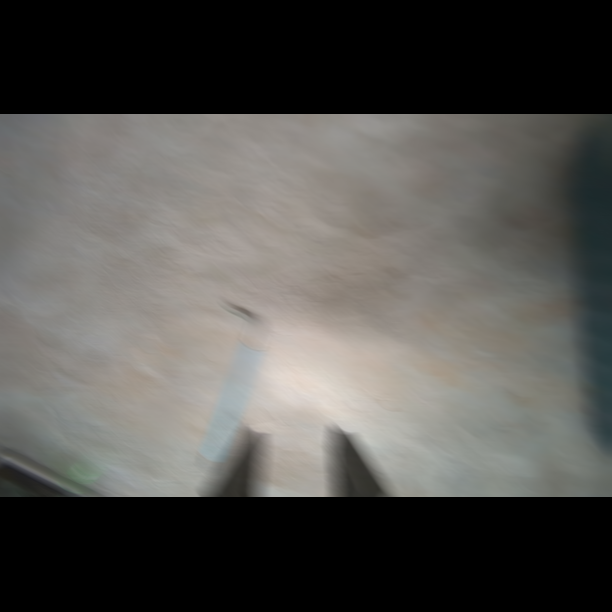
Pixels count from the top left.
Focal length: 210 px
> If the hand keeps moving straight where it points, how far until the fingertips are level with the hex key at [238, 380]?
7.1 centimetres.
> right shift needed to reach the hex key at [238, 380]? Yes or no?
No.
